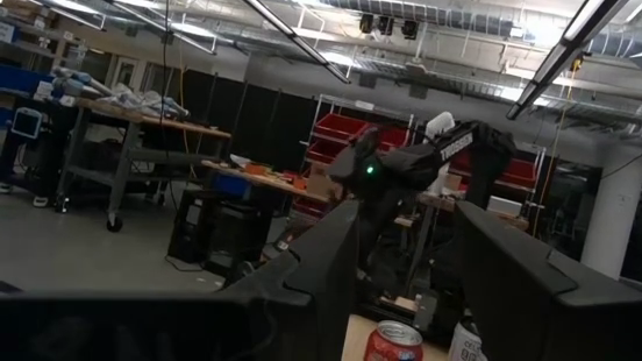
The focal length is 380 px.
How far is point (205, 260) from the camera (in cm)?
285.5
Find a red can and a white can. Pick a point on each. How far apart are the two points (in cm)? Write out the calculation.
Red can: pixel (393, 342), depth ≈ 41.7 cm
White can: pixel (466, 339), depth ≈ 40.9 cm
Difference across the image ≈ 8.0 cm
Depth difference = 41.7 - 40.9 = 0.8 cm
Straight-line distance = sqrt(difference across the image^2 + depth difference^2) = sqrt(8.0^2 + 0.8^2) = 8.0 cm
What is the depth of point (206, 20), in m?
4.911
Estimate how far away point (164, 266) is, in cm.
267.1
